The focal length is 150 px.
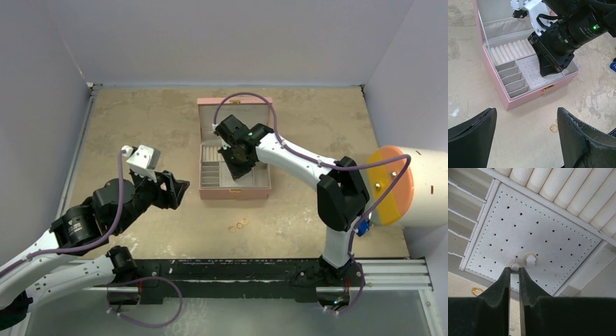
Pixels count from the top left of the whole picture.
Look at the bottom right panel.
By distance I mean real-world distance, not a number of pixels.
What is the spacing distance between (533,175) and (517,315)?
0.891ft

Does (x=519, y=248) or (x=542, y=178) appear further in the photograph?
(x=519, y=248)

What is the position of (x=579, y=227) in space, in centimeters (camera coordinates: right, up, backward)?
(4.0, 2.1, -13.7)

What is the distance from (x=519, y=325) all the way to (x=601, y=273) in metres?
0.218

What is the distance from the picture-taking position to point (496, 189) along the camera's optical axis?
11.6 cm

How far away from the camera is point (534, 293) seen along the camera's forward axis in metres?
0.083

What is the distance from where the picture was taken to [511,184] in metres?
0.114

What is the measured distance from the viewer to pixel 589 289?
0.206 metres

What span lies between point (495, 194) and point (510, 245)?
47mm

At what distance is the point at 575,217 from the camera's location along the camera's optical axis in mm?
130

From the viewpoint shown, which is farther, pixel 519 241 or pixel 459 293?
pixel 459 293

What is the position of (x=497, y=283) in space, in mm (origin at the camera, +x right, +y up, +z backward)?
(-23, -21, -99)

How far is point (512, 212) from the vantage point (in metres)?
0.127

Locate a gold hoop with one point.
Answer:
[514, 266]

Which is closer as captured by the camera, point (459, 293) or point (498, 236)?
point (498, 236)

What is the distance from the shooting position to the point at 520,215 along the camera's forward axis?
0.129 meters

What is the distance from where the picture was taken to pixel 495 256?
14.9 cm
